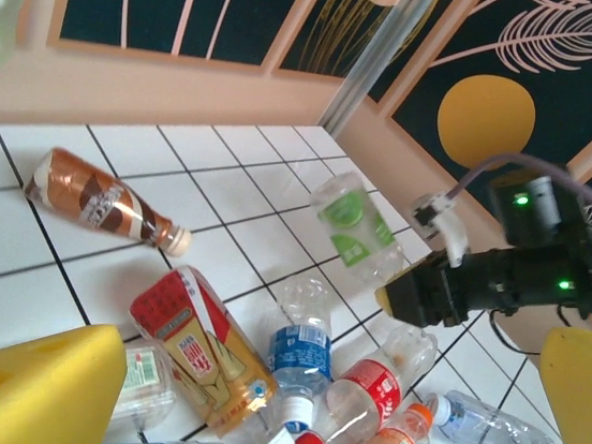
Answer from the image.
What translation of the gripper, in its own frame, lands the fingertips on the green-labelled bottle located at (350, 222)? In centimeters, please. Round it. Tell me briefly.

It's 2 centimeters right, 17 centimeters down and 34 centimeters forward.

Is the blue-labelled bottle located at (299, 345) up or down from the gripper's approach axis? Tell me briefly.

You'd move down.

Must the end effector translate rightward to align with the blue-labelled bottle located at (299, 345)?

No

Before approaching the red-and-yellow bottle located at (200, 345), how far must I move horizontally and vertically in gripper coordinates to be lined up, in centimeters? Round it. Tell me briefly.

Go 11 centimeters left and 20 centimeters down.

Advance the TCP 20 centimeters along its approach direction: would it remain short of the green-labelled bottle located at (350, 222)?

Yes

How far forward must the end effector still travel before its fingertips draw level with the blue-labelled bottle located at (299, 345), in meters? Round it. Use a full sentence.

Ignoring sideways offset, the blue-labelled bottle located at (299, 345) is ahead of the fingertips along the gripper's pointing direction by 0.23 meters.

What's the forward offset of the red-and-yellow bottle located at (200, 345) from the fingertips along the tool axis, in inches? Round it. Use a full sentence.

The red-and-yellow bottle located at (200, 345) lies ahead of the gripper tips, along the gripper axis, by 7 inches.

